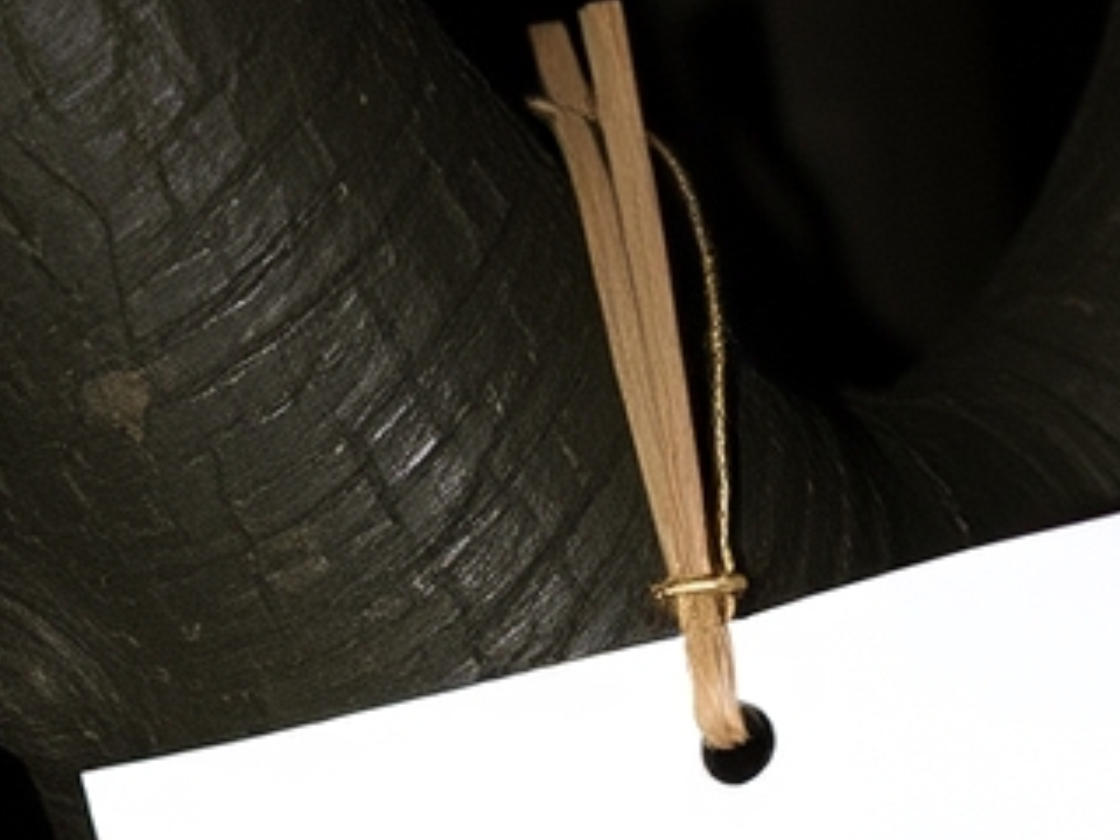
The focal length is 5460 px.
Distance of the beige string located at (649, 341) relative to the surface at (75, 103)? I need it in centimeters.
approx 10.3 centimeters

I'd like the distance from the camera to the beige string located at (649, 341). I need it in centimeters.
The beige string located at (649, 341) sits about 90.9 centimeters away.

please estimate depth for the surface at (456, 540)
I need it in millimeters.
Around 911 millimeters.

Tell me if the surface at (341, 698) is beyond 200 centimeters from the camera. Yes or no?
no

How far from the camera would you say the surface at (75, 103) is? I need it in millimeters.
894 millimeters.

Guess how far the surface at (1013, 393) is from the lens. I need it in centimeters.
Close to 100.3 centimeters.

